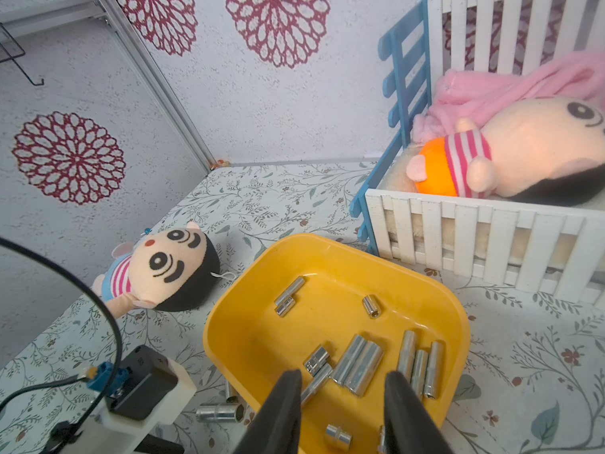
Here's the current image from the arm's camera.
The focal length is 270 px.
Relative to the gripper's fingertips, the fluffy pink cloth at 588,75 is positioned 0.24 m to the right, 0.10 m up and 0.24 m forward.
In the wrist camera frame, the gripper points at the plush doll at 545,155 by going up.
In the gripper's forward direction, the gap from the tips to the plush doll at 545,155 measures 0.17 m.
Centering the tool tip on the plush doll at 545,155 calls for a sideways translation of 0.17 m to the right.
